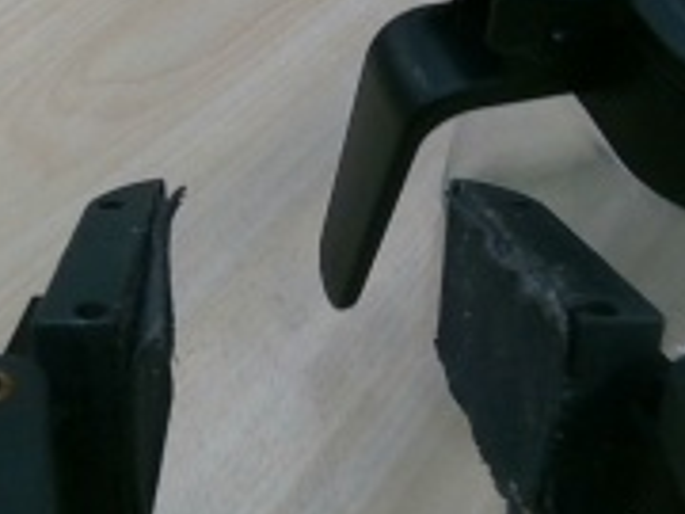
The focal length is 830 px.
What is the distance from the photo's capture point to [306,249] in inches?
7.13

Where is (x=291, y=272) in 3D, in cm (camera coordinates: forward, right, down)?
(17.7, -1.1, 0.3)

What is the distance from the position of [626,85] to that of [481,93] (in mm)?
18

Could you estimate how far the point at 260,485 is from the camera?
15.1 cm

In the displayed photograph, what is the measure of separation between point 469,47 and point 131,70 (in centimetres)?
13.3

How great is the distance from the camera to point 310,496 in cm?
15.1

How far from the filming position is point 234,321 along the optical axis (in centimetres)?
16.9

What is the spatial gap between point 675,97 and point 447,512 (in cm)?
8.3

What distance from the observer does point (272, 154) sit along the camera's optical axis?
196 mm

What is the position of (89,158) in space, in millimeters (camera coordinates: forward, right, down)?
(190, -60, -23)

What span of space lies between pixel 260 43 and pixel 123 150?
0.168ft

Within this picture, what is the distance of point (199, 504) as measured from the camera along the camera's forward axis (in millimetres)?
148

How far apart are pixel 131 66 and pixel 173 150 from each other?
0.032 metres

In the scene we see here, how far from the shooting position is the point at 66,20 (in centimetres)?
21.8

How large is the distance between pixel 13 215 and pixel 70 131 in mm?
28

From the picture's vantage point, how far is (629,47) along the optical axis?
10.2cm

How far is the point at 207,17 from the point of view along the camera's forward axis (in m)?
0.223

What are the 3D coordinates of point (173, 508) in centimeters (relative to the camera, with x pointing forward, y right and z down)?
(14.7, -3.0, 4.4)
